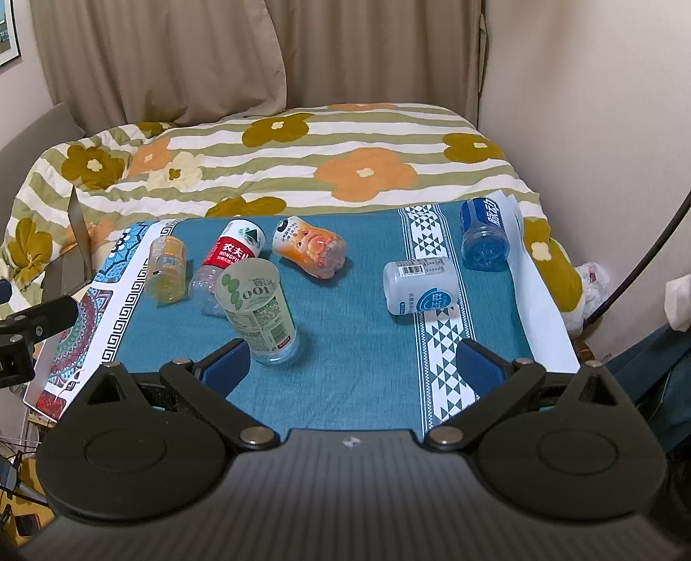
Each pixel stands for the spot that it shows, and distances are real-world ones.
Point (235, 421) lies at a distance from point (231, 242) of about 35.1 cm.
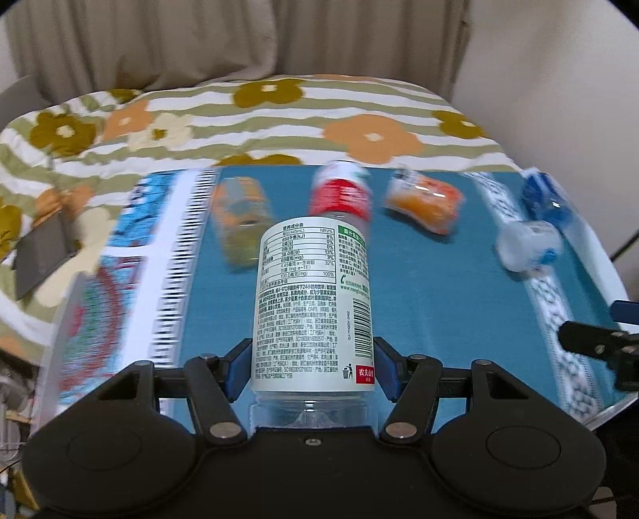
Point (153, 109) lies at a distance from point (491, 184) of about 112.2 cm.
